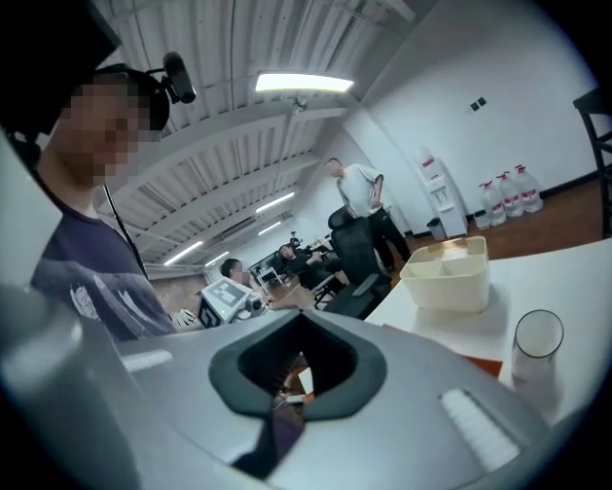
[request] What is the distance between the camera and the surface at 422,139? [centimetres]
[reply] 131.4 centimetres.
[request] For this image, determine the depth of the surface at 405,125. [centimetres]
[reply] 136.6 centimetres.
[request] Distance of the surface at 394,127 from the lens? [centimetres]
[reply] 147.9 centimetres.
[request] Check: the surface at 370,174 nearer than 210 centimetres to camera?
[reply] Yes.
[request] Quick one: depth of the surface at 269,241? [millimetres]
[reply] 3965 millimetres.
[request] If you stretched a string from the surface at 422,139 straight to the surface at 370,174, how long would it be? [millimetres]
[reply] 963 millimetres.
